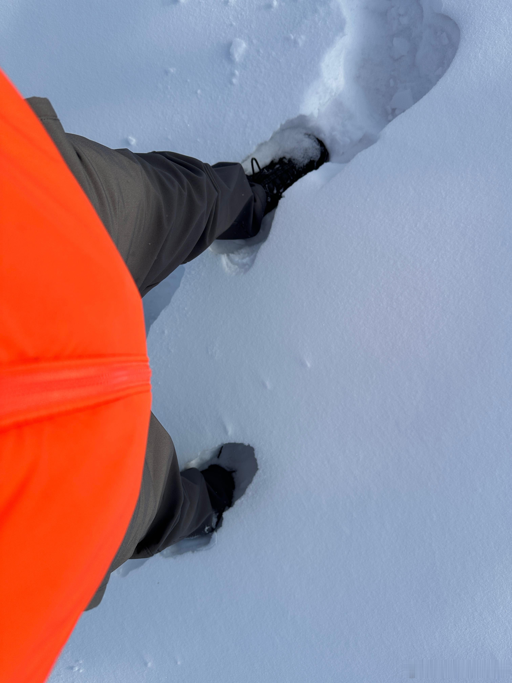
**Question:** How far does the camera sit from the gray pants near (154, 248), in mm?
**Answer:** 1045 mm.

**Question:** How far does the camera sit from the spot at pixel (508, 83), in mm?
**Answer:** 1246 mm.

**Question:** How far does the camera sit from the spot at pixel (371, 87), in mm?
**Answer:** 1399 mm.

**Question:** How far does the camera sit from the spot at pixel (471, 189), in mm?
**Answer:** 1234 mm.

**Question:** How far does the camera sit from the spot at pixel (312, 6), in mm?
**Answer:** 1343 mm.

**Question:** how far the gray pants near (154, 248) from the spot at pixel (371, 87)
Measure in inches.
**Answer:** Close to 29.8 in.

